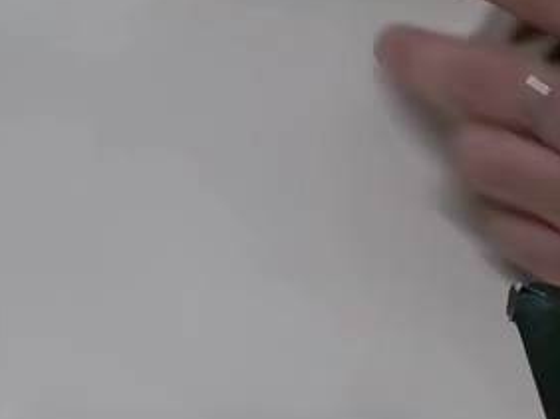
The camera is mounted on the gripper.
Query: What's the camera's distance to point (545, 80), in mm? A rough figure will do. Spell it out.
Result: Two hundred eleven millimetres
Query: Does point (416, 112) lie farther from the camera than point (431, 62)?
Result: Yes
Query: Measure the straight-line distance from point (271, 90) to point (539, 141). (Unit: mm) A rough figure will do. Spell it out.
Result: Ninety-one millimetres
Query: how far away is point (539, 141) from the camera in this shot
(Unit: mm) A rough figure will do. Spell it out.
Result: Two hundred nineteen millimetres
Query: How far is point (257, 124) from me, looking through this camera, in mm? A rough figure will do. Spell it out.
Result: Two hundred sixty-two millimetres
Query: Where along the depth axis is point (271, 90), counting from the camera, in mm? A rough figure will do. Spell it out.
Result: Two hundred seventy millimetres
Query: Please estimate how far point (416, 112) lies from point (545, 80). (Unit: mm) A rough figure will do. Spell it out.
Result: Sixty-seven millimetres
